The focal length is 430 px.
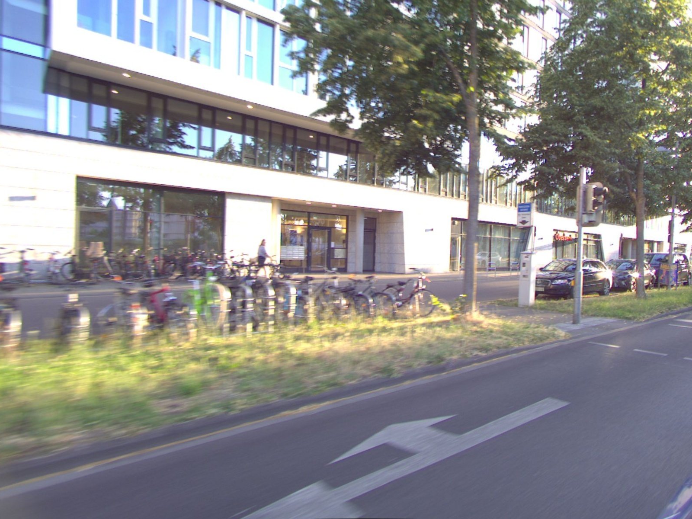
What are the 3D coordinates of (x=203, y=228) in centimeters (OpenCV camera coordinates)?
(-784, -166, 2412)

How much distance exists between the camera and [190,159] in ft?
58.4

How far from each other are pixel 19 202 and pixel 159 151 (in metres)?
4.88

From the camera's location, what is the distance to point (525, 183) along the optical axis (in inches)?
602

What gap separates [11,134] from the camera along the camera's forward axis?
1438cm

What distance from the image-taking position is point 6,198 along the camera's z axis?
47.1 feet

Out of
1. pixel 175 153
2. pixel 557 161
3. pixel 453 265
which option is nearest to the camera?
pixel 557 161

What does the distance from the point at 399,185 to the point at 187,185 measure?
40.2 feet

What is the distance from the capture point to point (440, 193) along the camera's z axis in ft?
90.0

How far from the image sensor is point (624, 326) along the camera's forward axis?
30.0ft

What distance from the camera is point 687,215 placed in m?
22.0

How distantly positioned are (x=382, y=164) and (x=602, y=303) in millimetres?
7632

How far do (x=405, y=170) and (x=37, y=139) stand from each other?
491 inches

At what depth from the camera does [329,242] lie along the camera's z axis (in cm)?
2505

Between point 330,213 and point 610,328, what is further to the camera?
point 330,213

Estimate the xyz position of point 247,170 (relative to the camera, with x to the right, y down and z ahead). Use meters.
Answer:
(-4.35, -3.83, 19.25)

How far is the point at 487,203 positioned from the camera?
99.0 feet

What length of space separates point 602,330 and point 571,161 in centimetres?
679

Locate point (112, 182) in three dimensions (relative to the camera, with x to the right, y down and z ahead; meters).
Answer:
(-8.79, -2.81, 16.59)

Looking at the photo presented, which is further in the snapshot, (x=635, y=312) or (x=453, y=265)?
(x=453, y=265)

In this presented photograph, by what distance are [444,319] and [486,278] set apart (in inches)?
629

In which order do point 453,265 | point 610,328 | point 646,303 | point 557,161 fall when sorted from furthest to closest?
point 453,265 > point 557,161 > point 646,303 > point 610,328

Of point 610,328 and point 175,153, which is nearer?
point 610,328
